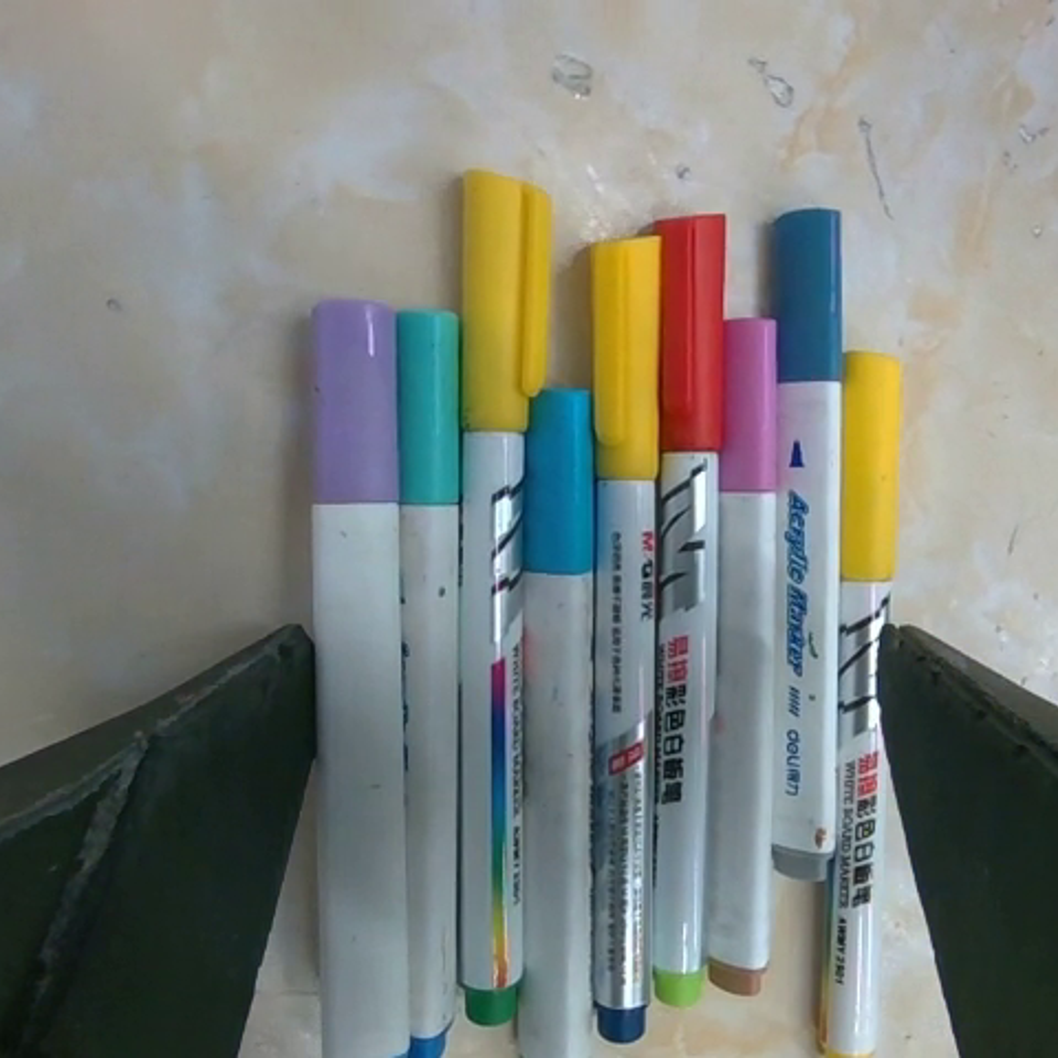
Input: What distance is the purple plastic cap @ (351, 325) from the camera at?
Output: Approx. 14.3 cm.
Input: What distance is the yellow pen cap @ (624, 263) from the camera at?
Output: Approx. 15.5 cm.
Input: Jaw opening for the purple plastic cap @ (351, 325)?
Output: Approx. 1.2 cm.
Input: how long is the purple plastic cap @ (351, 325) actually, not in the image
Output: Approx. 3.0 cm.
Input: Next, the distance between the purple plastic cap @ (351, 325) and the yellow pen cap @ (624, 263).
Output: Approx. 4.5 cm.
